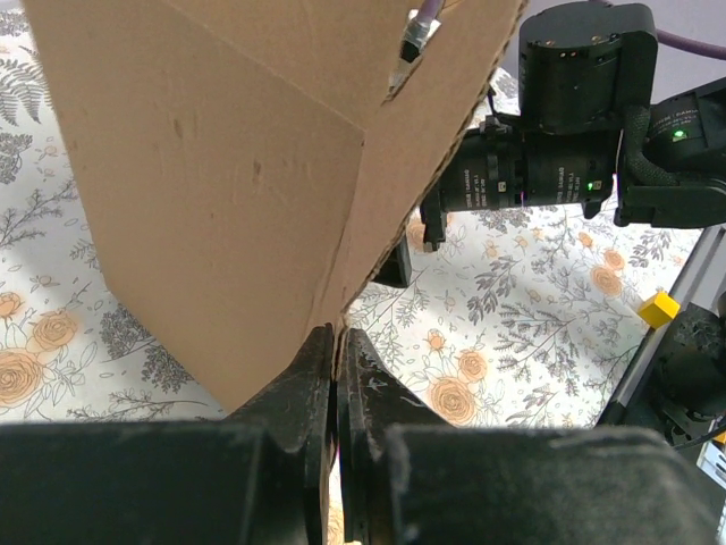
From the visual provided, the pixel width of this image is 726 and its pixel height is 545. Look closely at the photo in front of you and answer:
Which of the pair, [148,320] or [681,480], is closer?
[681,480]

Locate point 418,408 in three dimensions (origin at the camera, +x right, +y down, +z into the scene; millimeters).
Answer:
(9, 23, 84)

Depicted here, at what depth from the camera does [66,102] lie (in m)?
0.236

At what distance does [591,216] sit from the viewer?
34.6cm

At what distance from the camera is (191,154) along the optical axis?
184 mm

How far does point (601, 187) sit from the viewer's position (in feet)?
1.042

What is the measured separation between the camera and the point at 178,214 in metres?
0.216

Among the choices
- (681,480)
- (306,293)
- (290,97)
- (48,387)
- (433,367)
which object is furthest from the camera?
(433,367)

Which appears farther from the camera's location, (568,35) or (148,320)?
(148,320)

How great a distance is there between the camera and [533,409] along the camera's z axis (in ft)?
1.400

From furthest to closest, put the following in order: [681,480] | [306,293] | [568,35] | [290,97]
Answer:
[568,35]
[306,293]
[290,97]
[681,480]

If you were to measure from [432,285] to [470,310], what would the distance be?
0.139ft

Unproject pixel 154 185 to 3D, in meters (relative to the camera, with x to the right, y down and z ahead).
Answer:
(-0.094, -0.039, 0.217)

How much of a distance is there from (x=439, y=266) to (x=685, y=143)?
0.239 m

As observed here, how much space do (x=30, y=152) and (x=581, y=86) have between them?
0.432 m

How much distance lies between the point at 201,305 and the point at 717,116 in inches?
12.21

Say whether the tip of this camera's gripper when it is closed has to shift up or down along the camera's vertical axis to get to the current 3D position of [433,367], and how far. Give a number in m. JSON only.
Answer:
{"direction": "down", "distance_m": 0.061}

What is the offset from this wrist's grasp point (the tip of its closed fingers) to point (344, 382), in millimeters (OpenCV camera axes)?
(3, 2, -50)

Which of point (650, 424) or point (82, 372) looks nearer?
point (82, 372)

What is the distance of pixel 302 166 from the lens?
143 mm

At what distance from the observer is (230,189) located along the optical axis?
0.177 metres

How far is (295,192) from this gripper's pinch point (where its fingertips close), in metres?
0.047

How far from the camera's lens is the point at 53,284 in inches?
14.05

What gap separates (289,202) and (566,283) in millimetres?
443

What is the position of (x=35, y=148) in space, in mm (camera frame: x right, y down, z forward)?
(-287, -109, 417)

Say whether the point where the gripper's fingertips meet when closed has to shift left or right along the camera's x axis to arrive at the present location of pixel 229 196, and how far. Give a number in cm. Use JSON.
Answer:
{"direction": "left", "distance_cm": 4.3}

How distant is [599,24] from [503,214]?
0.994 feet
